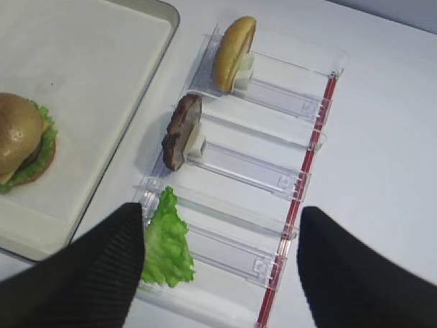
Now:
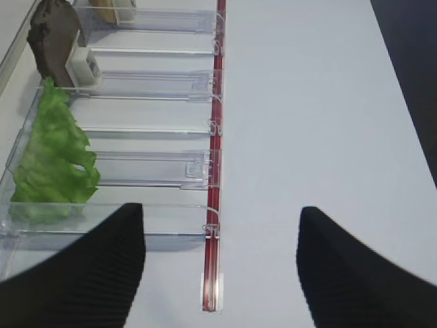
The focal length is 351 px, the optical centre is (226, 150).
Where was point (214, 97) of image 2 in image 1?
[294, 200]
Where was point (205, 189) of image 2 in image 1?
[265, 287]
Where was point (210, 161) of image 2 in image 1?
[275, 264]
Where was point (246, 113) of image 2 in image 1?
hidden
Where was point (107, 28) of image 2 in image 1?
[220, 91]
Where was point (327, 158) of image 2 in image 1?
hidden
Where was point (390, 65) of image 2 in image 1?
out of view
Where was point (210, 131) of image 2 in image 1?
[283, 232]
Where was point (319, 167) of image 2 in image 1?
hidden
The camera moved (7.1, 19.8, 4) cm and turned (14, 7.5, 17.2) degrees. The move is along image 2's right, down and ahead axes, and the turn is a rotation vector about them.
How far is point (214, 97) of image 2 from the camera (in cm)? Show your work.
Match in image 1: (294, 200)
Lens distortion: small
Without the rotation = (294, 200) rotated by (-14, -7.5, -17.2) degrees = (276, 272)
Disparity in y = 272 - 97 = 175 px
Pixels from centre = 272 - 150 = 122 px
Depth = (focal length · move down - pixels from centre · move ahead) / disparity = (351 · 19.8 - 122 · 4) / 175 = (6949.8 - 488) / 175 = 6461.8 / 175 = 36.9 cm
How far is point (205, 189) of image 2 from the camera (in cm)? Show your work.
Match in image 1: (265, 287)
Lens distortion: small
Without the rotation = (265, 287) rotated by (-14, -7.5, -17.2) degrees = (279, 380)
Disparity in y = 380 - 189 = 191 px
Pixels from centre = 380 - 150 = 230 px
Depth = (focal length · move down - pixels from centre · move ahead) / disparity = (351 · 19.8 - 230 · 4) / 191 = (6949.8 - 920) / 191 = 6029.8 / 191 = 31.6 cm
